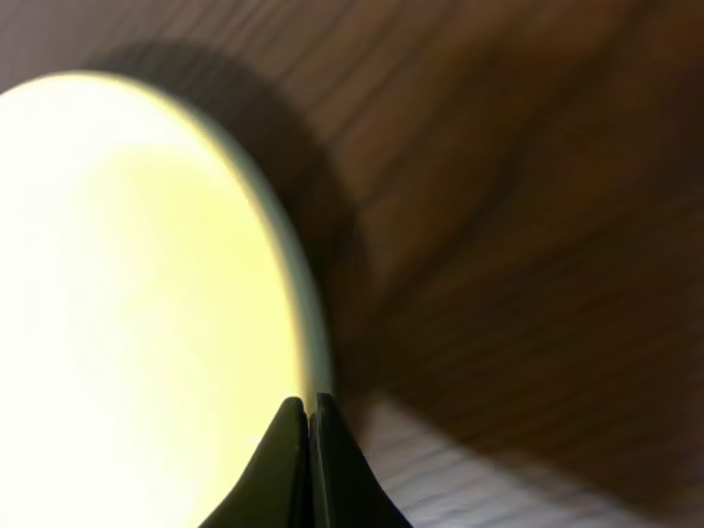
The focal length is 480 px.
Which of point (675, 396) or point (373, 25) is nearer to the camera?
point (675, 396)

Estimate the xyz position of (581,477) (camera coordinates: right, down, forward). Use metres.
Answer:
(0.046, 0.043, 0.101)

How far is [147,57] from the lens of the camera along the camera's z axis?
0.15m

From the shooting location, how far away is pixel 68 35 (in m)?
0.17

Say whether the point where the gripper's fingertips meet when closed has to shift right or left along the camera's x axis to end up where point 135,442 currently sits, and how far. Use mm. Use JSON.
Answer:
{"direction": "left", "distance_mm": 59}

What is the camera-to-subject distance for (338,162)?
0.409ft

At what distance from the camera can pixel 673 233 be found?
9.5 centimetres

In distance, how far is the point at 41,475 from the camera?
164 mm

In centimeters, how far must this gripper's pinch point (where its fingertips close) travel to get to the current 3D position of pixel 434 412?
3.4

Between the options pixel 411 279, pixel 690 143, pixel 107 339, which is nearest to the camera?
pixel 690 143

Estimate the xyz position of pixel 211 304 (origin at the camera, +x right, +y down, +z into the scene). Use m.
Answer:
(-0.040, 0.012, 0.134)

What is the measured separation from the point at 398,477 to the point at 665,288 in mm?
70

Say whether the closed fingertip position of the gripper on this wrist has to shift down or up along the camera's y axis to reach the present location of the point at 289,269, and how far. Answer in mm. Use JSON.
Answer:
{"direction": "up", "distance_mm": 33}

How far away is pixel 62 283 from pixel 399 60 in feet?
0.44

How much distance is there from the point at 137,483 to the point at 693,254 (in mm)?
158

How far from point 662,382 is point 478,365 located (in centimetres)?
3.3

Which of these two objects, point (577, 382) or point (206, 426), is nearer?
point (577, 382)

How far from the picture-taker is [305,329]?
0.12 meters

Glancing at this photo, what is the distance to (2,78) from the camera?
0.628 ft

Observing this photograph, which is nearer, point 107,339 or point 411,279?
point 411,279

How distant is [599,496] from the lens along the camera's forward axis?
0.10 meters

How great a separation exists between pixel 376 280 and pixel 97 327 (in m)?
0.10

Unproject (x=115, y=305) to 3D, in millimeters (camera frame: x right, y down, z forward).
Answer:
(-78, 14, 150)

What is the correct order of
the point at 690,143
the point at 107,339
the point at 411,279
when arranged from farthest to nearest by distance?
the point at 107,339
the point at 411,279
the point at 690,143

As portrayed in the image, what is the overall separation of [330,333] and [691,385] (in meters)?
0.07

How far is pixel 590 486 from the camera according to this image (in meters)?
0.10

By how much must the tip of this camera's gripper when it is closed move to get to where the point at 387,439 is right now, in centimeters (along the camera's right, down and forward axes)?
(1.9, 0.8, 2.3)
